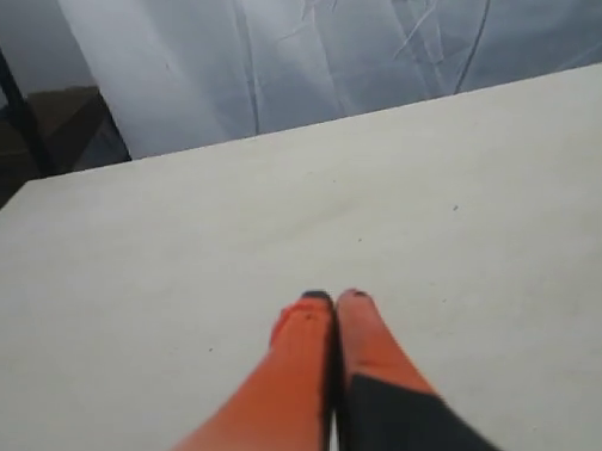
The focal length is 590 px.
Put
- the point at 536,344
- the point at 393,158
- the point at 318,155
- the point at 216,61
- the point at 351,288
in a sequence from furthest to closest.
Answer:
1. the point at 216,61
2. the point at 318,155
3. the point at 393,158
4. the point at 351,288
5. the point at 536,344

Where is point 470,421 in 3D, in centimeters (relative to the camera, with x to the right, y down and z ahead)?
(8.8, 10.2, 31.3)

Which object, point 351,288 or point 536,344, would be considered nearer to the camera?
point 536,344

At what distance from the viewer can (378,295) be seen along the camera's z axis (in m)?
0.408

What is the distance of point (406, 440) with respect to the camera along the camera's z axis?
0.231 ft

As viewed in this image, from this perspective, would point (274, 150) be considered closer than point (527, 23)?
Yes

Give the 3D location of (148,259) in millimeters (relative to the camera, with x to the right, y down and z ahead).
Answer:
(-130, 28, 517)

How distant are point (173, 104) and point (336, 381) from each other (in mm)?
723

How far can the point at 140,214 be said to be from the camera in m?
0.590

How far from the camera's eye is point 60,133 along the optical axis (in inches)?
33.48

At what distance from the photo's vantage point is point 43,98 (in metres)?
0.961

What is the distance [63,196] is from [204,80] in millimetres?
230

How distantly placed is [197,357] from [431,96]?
529 mm

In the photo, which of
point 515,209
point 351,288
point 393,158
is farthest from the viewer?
point 393,158

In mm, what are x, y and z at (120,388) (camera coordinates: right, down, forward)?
(-115, 103, 395)

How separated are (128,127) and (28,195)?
0.535 feet

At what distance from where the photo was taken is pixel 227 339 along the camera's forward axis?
1.340 ft

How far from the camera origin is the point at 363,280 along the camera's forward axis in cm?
42.4

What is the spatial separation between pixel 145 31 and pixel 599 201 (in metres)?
0.560

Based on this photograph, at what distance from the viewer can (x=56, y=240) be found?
1.918ft

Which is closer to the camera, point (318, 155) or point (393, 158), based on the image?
point (393, 158)

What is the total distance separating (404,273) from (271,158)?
0.256m

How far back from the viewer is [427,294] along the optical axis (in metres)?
0.398
